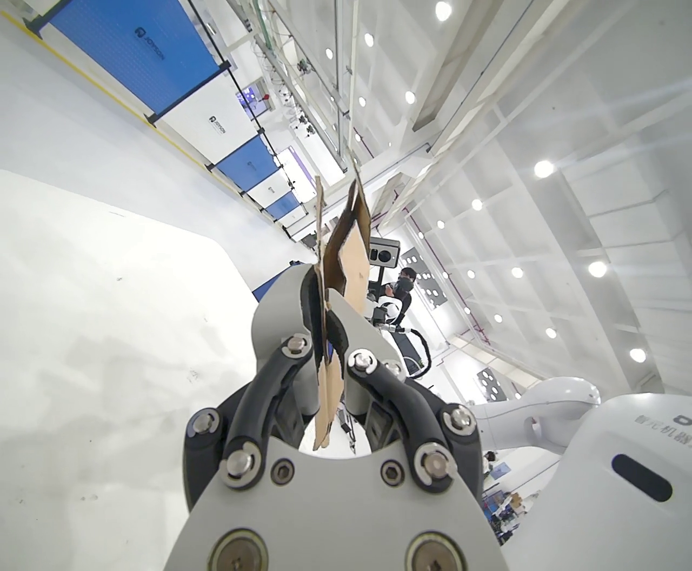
From the lens, the point at (180, 366) is about 0.36 m away.
Measured from the camera, the point at (95, 165) is 1.58 m away.
Of the point at (98, 198) and the point at (113, 175), the camera is farther from the point at (113, 175).
Comparing how far the point at (527, 333) and the point at (261, 251) are from the camera, the nearer is the point at (261, 251).
The segment joining the point at (521, 75) and the point at (180, 366) has a length of 4.47 m.
